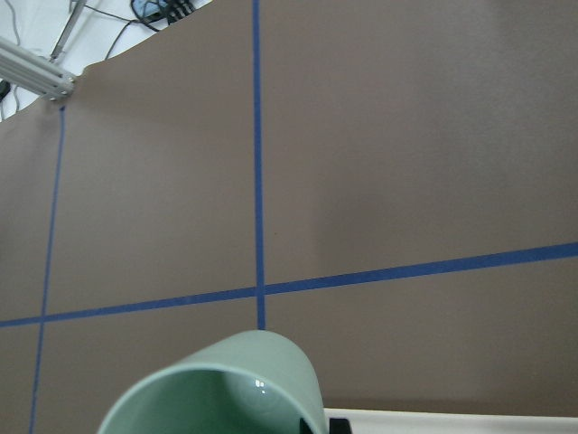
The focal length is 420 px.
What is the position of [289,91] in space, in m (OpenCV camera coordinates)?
(0.000, -0.139, 0.468)

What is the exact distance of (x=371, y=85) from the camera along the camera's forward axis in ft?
1.365

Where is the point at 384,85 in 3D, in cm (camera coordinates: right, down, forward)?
(9.3, -12.8, 40.9)

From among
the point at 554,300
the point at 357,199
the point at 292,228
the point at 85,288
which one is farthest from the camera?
the point at 85,288

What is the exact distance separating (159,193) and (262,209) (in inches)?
6.67

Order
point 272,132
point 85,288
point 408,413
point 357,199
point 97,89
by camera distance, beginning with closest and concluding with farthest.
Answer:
point 408,413 < point 357,199 < point 272,132 < point 85,288 < point 97,89

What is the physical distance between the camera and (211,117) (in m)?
0.525

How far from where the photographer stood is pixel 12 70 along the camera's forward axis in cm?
64.5

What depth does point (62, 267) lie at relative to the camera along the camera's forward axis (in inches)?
24.55

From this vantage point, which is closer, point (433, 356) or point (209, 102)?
point (433, 356)

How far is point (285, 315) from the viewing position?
0.412m

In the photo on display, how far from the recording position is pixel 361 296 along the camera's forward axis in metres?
0.376

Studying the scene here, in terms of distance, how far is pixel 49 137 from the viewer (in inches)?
28.55

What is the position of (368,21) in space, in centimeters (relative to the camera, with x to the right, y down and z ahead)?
(8.3, -20.2, 43.3)

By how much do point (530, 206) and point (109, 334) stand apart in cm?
49.8

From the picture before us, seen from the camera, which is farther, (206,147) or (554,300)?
(206,147)

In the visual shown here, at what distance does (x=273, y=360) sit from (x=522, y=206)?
0.842 feet

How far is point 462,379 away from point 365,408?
8.5cm

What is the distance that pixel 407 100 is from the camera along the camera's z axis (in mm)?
392

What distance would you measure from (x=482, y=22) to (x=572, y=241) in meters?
0.206

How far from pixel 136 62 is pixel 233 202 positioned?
1.042ft

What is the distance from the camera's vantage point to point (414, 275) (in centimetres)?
35.6

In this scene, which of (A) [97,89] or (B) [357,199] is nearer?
(B) [357,199]
